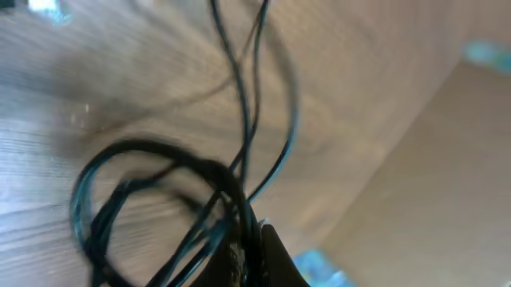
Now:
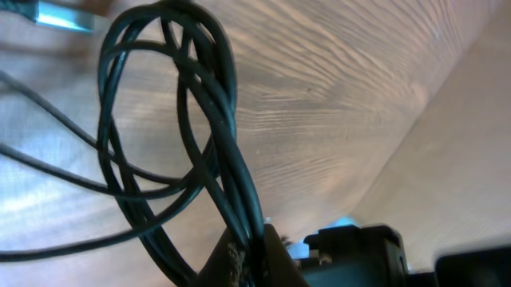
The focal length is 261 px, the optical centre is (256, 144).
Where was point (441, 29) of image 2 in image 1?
[395, 108]
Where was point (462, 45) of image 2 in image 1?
[410, 117]
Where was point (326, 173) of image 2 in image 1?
[306, 207]
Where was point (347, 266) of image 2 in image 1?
moved
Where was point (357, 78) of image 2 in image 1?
[337, 139]
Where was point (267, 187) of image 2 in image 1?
[266, 213]
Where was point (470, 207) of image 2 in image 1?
[414, 246]
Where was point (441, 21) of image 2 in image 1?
[395, 103]
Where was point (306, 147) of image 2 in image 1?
[298, 185]
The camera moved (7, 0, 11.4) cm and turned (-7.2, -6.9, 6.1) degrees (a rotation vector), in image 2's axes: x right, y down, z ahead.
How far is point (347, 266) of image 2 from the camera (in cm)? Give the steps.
Same point in image 1: it moved, so can't triangulate
Estimated depth ≈ 12.0 cm
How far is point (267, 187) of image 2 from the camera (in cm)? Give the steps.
Same point in image 1: (266, 213)
Lens distortion: small
Corrected for the turn = (266, 213) rotated by (7.2, 6.9, -6.1) degrees = (303, 176)
Disparity in x = 303 - 267 = 36 px
Pixels from centre = 303 - 256 = 47 px
Depth = (focal length · move right - pixels from centre · move ahead) / disparity = (261 · 7 - 47 · 11.4) / 36 = (1827 - 535.8) / 36 = 1291.2 / 36 = 35.9 cm
